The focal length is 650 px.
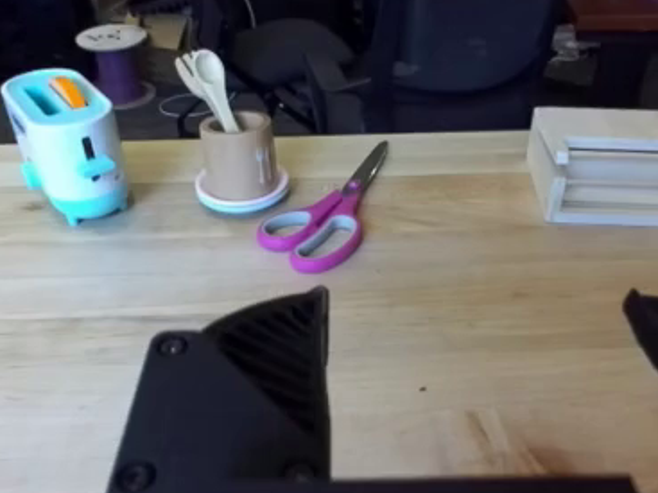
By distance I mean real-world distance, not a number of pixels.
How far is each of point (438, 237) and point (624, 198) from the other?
15.3 centimetres

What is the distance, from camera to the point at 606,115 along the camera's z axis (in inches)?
21.22

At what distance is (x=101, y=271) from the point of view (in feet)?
1.513

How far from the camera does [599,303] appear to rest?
41.5 centimetres

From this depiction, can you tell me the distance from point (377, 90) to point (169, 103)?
1.270 m

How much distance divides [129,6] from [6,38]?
541mm

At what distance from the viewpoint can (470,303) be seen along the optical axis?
419 millimetres

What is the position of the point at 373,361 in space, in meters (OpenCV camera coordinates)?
(0.027, 0.068, 0.385)

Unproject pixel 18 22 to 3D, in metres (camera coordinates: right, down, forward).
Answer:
(-1.275, -0.922, 2.705)

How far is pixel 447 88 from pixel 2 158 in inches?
33.64

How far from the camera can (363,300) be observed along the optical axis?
426 millimetres

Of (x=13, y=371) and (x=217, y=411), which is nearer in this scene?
(x=217, y=411)

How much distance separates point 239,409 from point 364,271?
1.104 feet

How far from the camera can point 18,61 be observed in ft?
9.207

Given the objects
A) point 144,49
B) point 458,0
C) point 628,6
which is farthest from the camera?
point 144,49

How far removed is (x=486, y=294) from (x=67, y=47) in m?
2.797

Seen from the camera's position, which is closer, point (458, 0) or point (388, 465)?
point (388, 465)

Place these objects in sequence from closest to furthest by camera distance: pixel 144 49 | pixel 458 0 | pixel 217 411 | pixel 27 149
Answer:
pixel 217 411, pixel 27 149, pixel 458 0, pixel 144 49

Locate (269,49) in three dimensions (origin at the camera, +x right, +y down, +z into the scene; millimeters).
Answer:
(-153, -512, 1697)

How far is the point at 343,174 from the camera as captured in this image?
54.5cm

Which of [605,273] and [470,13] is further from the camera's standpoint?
[470,13]

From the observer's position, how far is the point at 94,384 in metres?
0.380

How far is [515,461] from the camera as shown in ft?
1.086
